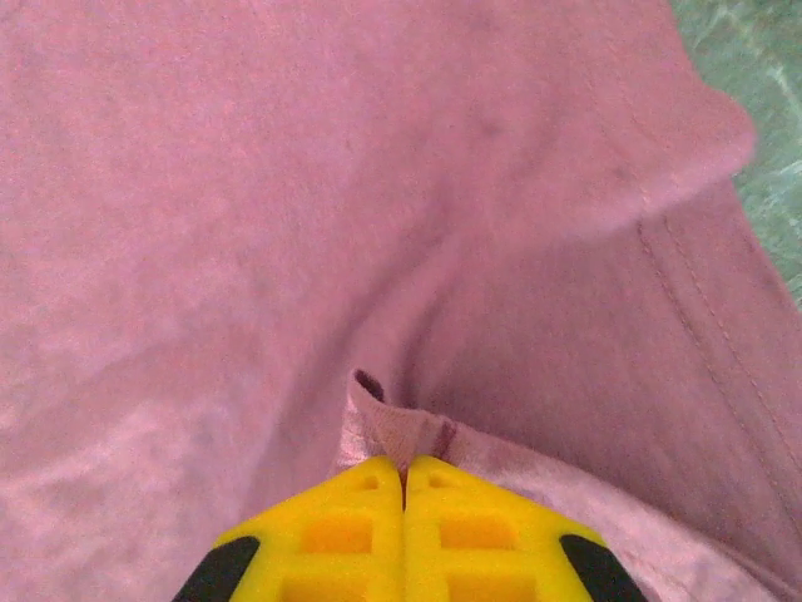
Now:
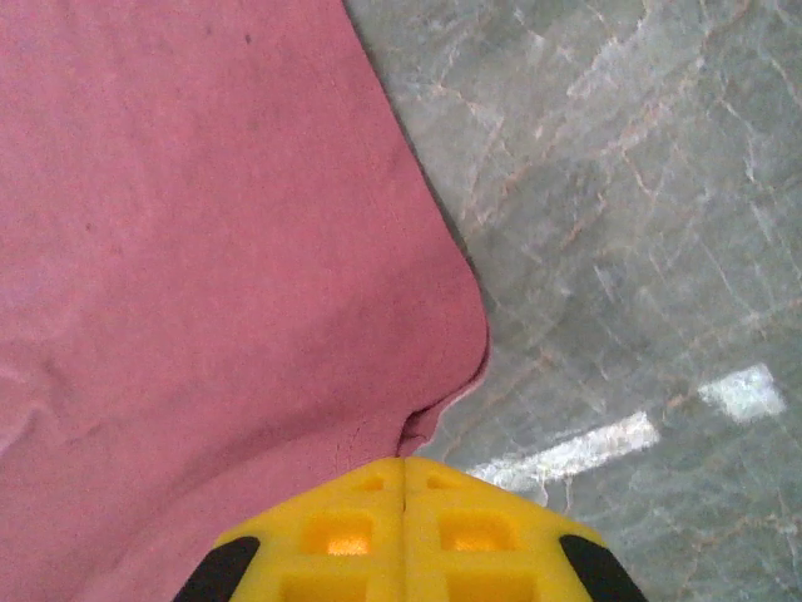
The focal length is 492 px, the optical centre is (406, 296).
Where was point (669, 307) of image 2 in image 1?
out of view
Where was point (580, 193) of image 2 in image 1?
out of view
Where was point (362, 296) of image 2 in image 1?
out of view
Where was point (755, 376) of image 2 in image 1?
out of view
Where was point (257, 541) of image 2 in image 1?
on the gripper
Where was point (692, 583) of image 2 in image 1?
out of view
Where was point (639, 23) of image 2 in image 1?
out of view
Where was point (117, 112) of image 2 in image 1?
out of view
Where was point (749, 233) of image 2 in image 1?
out of view
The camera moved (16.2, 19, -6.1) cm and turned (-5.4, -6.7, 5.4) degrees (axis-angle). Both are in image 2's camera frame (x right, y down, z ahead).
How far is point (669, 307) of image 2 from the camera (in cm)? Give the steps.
Same point in image 1: out of view, so can't triangulate
Estimated depth ≈ 15.6 cm
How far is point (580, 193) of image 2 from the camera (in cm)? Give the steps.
Same point in image 1: out of view, so can't triangulate
Estimated depth ≈ 15.7 cm
